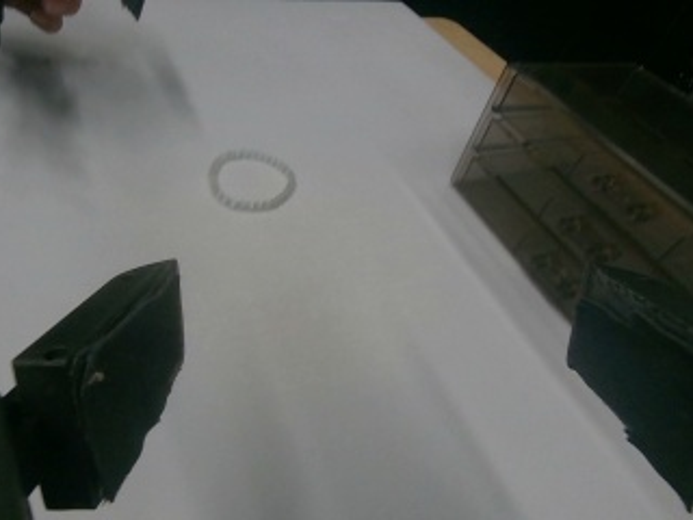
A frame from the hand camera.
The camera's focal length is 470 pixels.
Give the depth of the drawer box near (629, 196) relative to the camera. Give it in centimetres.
26.3 cm
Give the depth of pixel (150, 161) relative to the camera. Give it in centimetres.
33.2 cm
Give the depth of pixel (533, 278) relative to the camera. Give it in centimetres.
33.2 cm
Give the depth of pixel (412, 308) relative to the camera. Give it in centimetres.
29.2 cm
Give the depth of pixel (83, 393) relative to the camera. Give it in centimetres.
6.0 cm
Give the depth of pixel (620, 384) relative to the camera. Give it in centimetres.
8.2 cm
